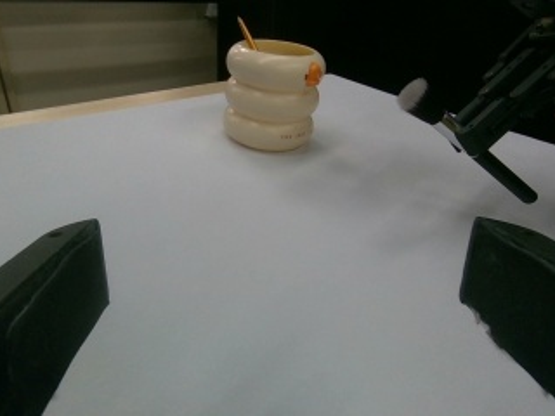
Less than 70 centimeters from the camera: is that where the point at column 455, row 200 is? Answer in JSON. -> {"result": true}
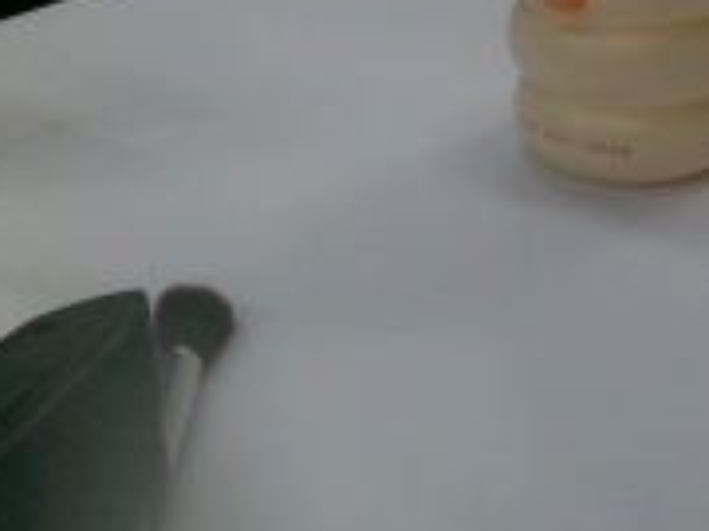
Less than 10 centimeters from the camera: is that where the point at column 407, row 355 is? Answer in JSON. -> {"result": false}
